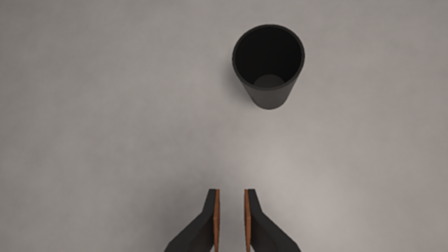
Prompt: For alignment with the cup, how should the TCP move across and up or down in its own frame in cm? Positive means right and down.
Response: (4.5, -5.9)

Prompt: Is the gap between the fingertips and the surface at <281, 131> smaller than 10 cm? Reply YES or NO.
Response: NO

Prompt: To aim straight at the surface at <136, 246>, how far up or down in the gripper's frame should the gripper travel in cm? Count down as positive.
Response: 15.7

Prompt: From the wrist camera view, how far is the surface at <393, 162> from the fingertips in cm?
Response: 26.0

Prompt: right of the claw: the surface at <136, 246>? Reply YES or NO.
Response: NO

